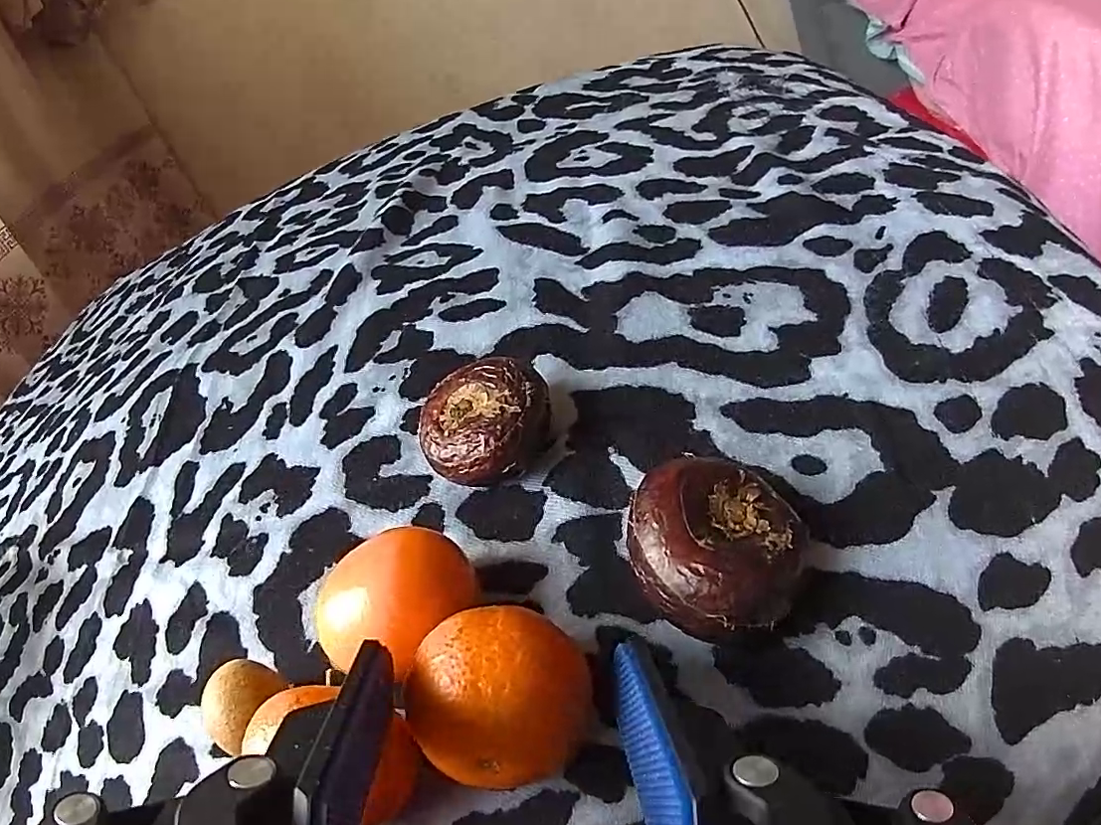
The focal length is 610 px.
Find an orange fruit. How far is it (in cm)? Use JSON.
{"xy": [499, 684], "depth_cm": 11.0}
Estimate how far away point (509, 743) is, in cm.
10.9
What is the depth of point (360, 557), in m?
0.146
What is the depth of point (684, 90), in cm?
31.3
